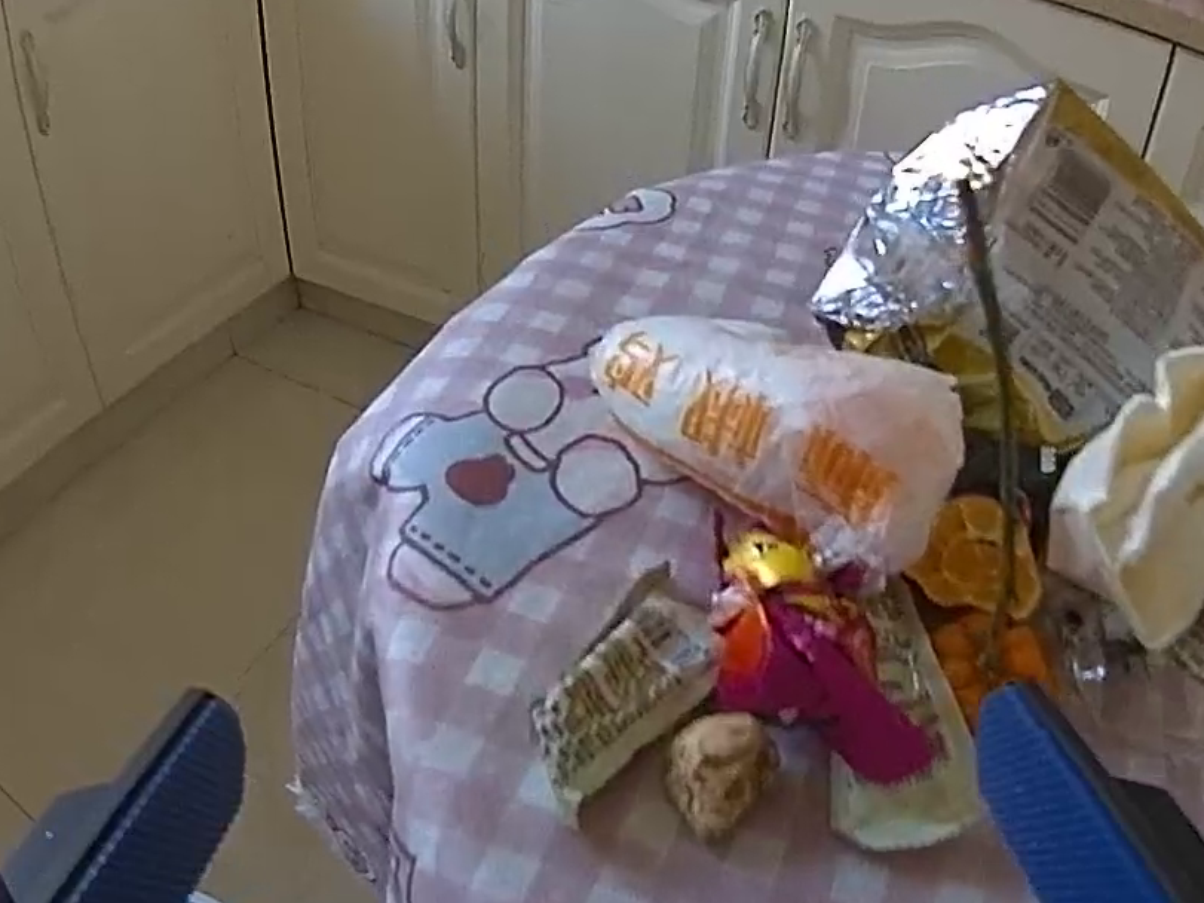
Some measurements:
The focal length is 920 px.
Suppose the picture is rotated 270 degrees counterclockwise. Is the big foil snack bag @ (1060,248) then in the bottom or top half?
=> bottom
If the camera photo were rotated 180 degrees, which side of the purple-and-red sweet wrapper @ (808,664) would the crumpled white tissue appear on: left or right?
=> left
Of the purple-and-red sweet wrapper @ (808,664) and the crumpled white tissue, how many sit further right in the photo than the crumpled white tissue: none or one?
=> none
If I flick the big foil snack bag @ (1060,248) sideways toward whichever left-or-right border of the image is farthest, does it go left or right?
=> left
